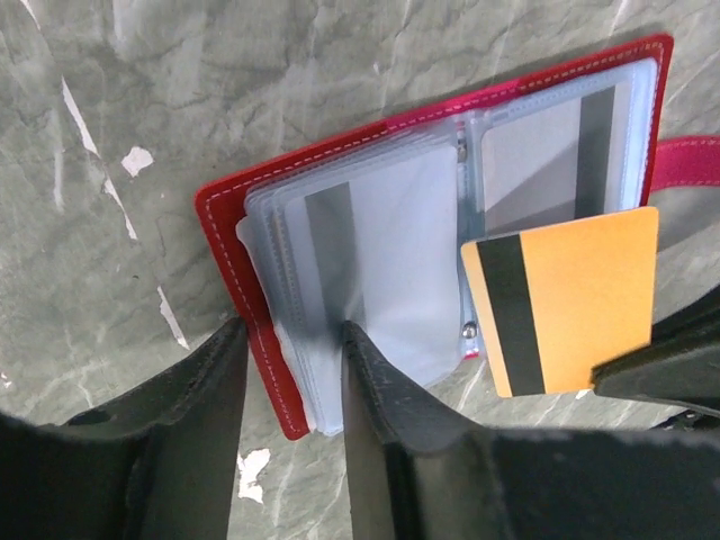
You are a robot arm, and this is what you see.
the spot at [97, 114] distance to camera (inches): 4
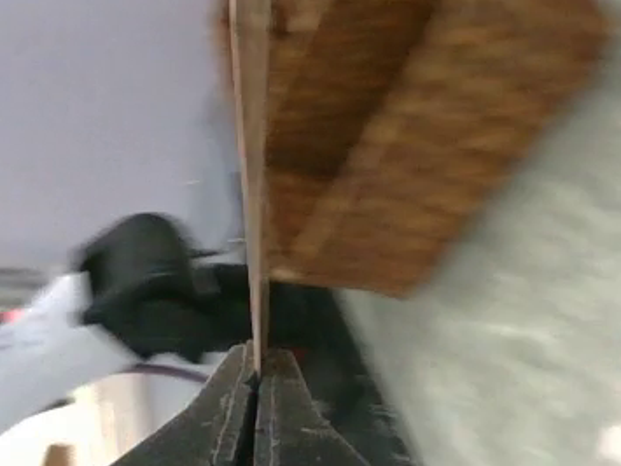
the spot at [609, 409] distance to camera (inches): 12
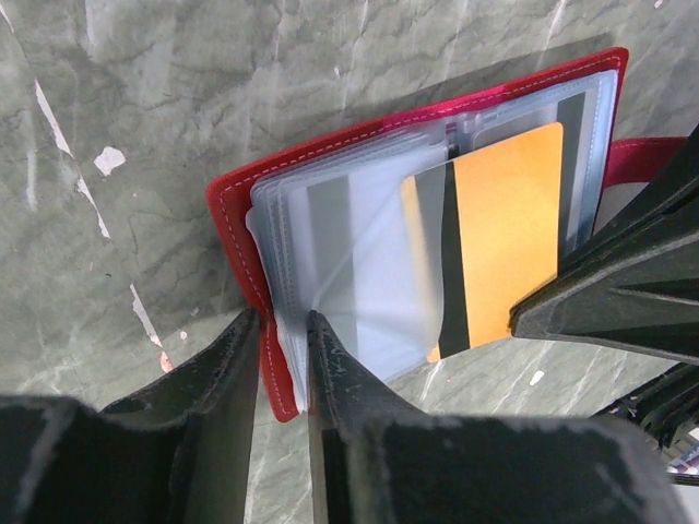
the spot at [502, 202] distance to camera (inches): 6
